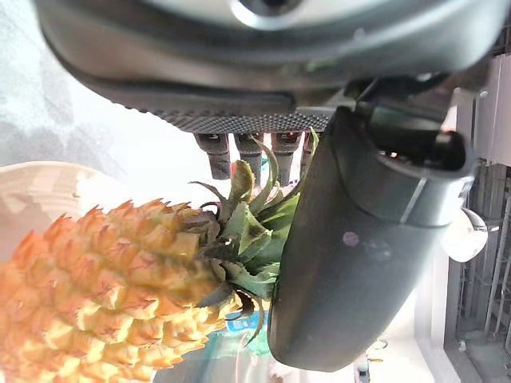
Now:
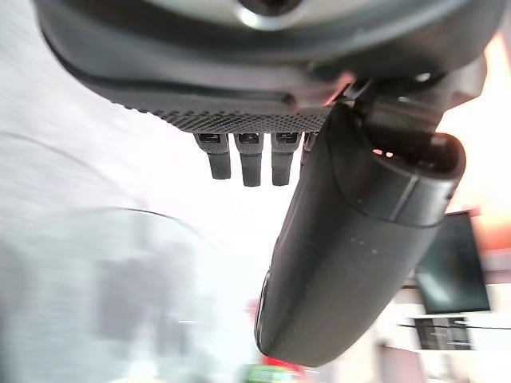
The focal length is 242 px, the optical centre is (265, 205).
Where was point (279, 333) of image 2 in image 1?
on the gripper
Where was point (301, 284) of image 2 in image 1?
on the gripper
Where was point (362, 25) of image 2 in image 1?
on the gripper
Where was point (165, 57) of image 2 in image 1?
on the gripper
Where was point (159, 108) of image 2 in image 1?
on the gripper
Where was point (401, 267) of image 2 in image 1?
on the gripper
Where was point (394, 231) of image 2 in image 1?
on the gripper
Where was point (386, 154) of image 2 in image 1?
on the gripper
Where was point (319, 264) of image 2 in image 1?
on the gripper
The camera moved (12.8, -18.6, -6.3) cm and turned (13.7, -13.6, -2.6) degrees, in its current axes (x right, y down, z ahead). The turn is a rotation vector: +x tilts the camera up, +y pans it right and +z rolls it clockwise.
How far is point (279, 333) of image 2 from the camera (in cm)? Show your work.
Match in image 1: it moves with the camera, so can't triangulate
Depth: about 9.0 cm
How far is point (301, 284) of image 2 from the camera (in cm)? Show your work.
Match in image 1: it moves with the camera, so can't triangulate
Depth: about 7.4 cm
